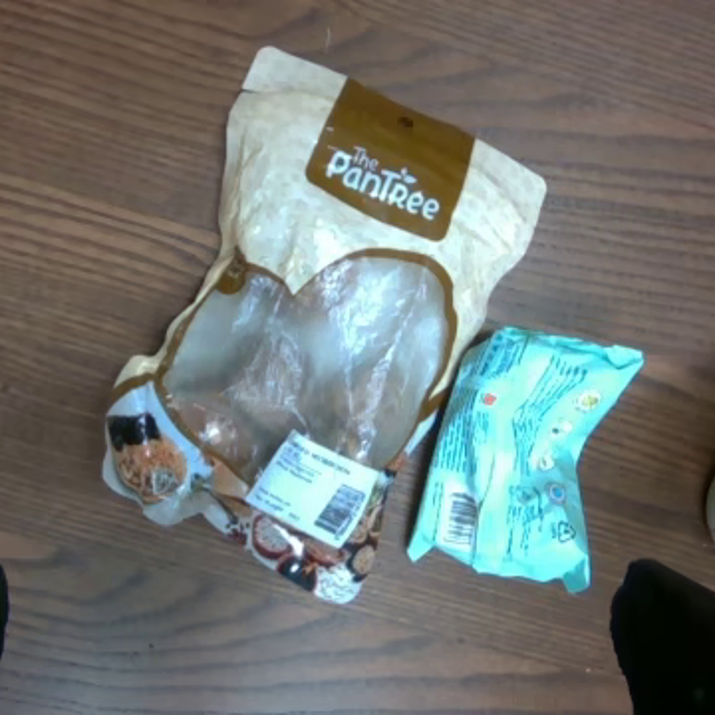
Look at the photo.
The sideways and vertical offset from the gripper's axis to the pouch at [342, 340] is 1.7 cm right and 4.4 cm down.
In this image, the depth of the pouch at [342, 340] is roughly 28.1 cm.
